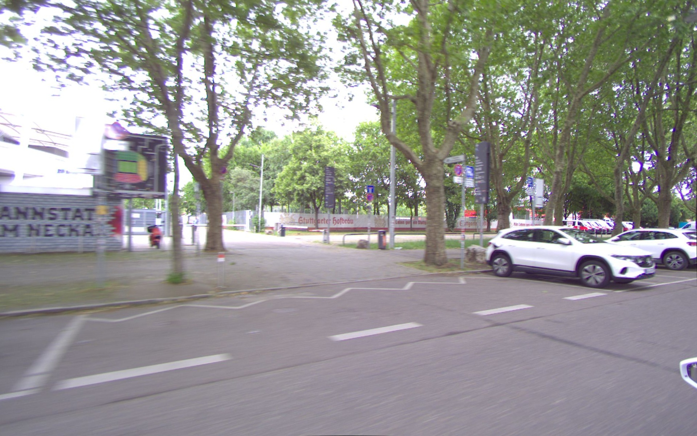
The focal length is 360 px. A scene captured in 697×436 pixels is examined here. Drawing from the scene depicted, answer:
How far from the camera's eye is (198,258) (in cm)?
1354

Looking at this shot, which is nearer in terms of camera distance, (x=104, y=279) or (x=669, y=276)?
(x=104, y=279)

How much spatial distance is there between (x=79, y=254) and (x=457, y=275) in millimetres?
13573

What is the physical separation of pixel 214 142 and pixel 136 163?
11.3 feet

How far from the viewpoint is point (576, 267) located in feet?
31.7

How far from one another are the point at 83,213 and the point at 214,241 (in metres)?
5.58

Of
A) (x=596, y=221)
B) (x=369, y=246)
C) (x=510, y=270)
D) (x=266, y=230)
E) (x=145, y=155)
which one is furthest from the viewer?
(x=596, y=221)

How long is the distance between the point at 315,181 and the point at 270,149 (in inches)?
720

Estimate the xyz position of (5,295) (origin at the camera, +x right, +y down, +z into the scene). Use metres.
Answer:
(-7.01, 1.47, 7.26)

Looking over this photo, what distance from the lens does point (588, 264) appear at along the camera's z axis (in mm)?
9441

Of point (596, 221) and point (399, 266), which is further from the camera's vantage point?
point (596, 221)

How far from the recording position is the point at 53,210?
14970mm

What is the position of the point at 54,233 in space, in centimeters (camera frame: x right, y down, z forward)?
(-1246, 50, 1500)

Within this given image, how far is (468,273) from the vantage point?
11532mm

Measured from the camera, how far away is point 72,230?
50.2ft

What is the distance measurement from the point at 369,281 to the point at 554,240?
541 centimetres

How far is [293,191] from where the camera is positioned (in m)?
40.4

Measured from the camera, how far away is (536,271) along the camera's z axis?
12.0m

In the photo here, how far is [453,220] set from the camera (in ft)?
172

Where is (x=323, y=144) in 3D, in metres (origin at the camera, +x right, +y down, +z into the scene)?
(-3.10, -8.24, 40.23)

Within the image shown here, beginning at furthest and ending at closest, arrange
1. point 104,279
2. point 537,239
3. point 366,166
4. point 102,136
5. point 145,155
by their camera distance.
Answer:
point 366,166
point 145,155
point 537,239
point 104,279
point 102,136

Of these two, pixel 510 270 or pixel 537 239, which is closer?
pixel 537 239

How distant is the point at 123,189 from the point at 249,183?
30554 millimetres
